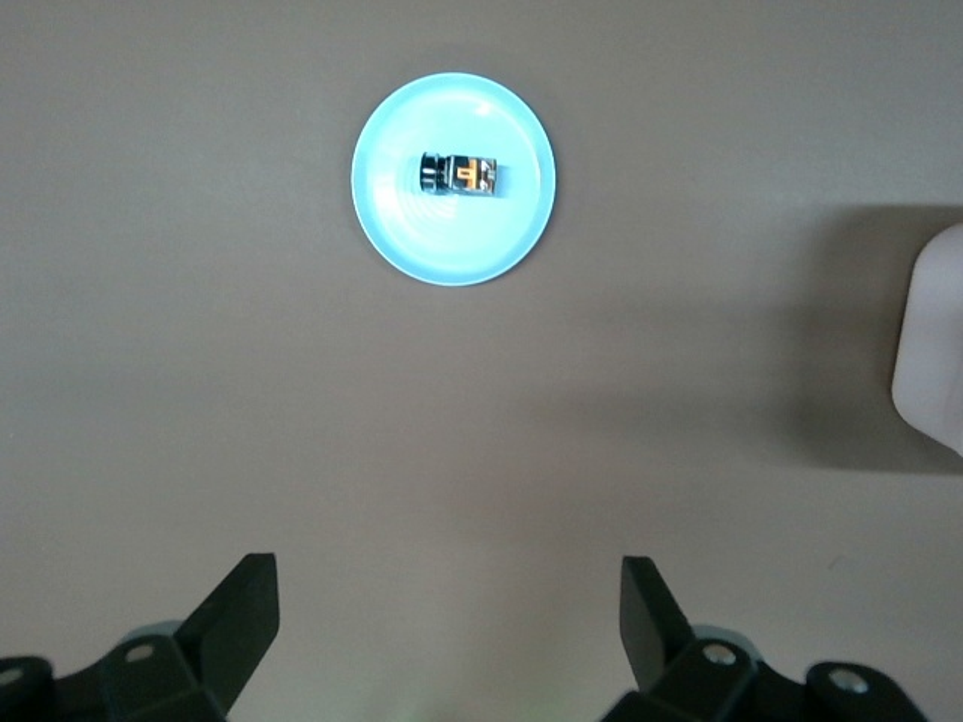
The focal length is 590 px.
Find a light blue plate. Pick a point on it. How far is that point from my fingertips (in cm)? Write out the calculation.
Where the fingertips would meet: pixel (449, 587), depth: about 16.4 cm
Light blue plate: pixel (443, 239), depth: about 54.6 cm
Forward = object depth - fingertip depth = 54.6 - 16.4 = 38.2 cm
Right of the fingertips: about -3.0 cm
Down from the fingertips: about -18.2 cm
Total distance = sqrt(forward^2 + right^2 + down^2) = sqrt(38.2^2 + (-3.0)^2 + (-18.2)^2) = 42.4 cm
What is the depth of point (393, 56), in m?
0.520
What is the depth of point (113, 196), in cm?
55.5
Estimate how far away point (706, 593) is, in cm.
61.9
